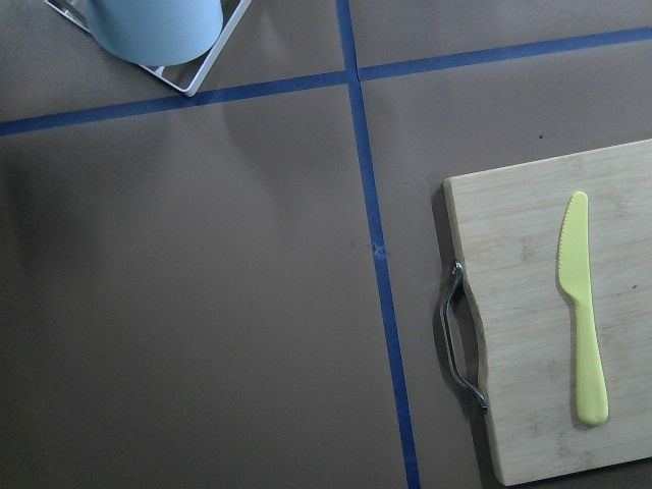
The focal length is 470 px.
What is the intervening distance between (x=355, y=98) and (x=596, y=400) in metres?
0.289

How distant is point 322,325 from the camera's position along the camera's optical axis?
36.1cm

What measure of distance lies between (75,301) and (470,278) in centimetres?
29.4

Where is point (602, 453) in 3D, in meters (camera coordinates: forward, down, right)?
(0.356, 0.156, 0.209)

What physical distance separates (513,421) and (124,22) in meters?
0.362

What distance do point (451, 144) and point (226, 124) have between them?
0.171 m

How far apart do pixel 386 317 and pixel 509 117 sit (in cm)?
17.9

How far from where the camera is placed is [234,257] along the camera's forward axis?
0.358 m

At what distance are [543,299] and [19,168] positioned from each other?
40.1cm

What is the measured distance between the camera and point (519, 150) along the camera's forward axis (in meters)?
0.363

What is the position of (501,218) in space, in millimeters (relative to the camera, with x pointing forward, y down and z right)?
(349, -21, 129)

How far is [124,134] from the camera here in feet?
1.160

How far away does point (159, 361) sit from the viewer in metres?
0.357

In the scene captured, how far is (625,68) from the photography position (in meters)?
0.363

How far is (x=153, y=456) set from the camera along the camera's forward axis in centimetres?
35.8

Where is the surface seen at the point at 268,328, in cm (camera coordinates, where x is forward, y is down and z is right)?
(36.0, 6.2, -4.4)

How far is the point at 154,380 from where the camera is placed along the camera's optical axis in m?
0.357

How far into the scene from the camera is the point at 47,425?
35.4 centimetres
